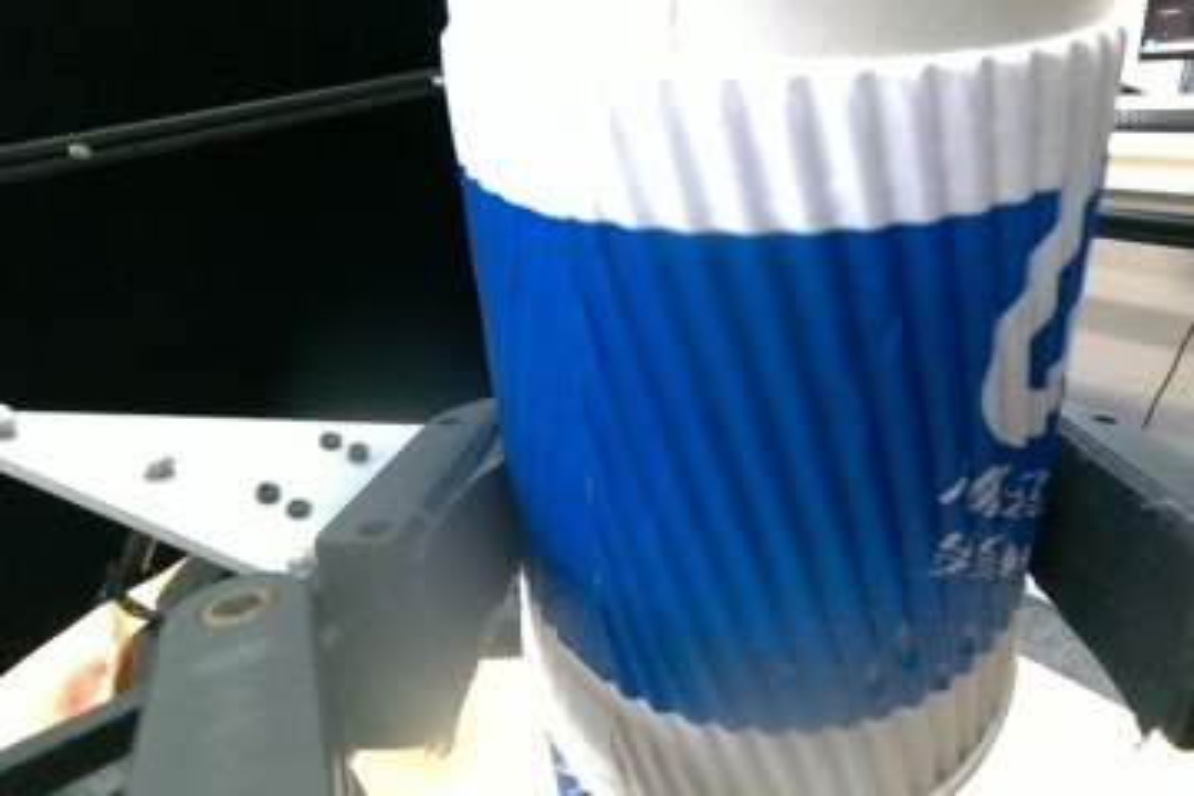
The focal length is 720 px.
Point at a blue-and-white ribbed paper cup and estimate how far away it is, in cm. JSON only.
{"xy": [784, 187], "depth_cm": 5.0}
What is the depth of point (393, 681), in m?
0.066
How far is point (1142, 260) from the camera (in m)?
1.383
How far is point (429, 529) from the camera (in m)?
0.066
